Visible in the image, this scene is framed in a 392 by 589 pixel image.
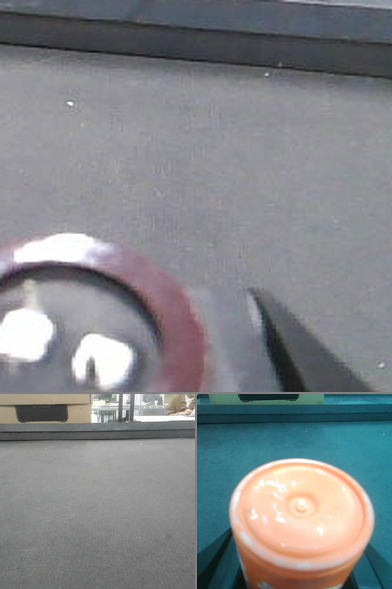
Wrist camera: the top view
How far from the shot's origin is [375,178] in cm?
77.8

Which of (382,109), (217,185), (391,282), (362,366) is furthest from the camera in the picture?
(382,109)

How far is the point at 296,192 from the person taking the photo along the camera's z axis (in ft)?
2.455

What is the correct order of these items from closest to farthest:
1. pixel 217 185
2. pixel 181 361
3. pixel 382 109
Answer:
1. pixel 181 361
2. pixel 217 185
3. pixel 382 109

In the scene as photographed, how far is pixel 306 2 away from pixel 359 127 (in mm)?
138

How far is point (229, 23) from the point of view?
89.5 cm

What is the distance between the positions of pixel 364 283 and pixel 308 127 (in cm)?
21.2

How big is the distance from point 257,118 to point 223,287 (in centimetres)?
24.4

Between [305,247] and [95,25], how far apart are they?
0.356 meters

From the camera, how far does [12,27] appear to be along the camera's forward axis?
35.61 inches

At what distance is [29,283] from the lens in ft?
0.310

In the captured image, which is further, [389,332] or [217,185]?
[217,185]

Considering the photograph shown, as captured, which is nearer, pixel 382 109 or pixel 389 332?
pixel 389 332

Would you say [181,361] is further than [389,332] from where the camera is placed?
No

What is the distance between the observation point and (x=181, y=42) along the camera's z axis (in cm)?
91.2

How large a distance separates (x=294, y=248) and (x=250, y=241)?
0.032 m

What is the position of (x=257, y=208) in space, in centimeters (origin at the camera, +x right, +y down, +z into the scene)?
(4.8, 0.9, 72.4)

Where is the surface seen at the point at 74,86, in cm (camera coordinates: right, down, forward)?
(-11.9, -10.8, 85.4)

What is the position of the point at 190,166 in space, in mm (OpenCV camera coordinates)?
(-5, -26, 762)

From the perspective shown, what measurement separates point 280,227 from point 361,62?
289mm

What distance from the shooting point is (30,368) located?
3.39 inches

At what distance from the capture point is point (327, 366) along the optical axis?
0.101 meters

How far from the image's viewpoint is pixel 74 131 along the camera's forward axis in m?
0.789
